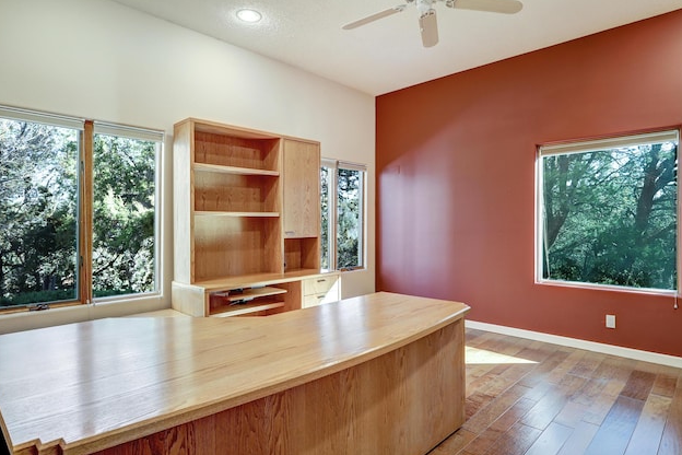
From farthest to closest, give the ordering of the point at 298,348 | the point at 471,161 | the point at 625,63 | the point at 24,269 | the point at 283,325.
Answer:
the point at 471,161
the point at 625,63
the point at 24,269
the point at 283,325
the point at 298,348

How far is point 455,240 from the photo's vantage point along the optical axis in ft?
15.6

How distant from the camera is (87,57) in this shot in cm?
297

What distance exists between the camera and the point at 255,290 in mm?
3618

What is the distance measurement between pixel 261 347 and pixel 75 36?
9.09 feet

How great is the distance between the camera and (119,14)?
3143 millimetres

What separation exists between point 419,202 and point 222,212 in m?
2.61

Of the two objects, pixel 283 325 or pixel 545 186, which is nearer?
pixel 283 325

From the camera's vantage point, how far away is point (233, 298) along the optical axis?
3.38 meters

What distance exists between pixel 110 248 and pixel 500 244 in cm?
375

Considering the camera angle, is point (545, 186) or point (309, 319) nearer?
point (309, 319)

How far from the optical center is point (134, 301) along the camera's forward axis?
10.6 feet

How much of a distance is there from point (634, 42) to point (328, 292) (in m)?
3.60

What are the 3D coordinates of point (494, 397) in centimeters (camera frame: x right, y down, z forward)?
(111, 123, 292)

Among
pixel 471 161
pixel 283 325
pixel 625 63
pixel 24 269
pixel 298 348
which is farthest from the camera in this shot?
pixel 471 161

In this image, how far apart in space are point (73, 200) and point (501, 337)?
413 cm

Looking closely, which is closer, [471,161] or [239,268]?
[239,268]

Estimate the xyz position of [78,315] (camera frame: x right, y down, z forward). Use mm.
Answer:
(-1927, 645, 2953)

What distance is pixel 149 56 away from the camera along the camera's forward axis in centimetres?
331

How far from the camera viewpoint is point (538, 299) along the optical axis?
13.7ft

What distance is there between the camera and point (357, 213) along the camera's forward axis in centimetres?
541

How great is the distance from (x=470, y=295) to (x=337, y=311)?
2.81 metres

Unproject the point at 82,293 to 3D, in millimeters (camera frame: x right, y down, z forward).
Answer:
(-1924, 492, 2998)
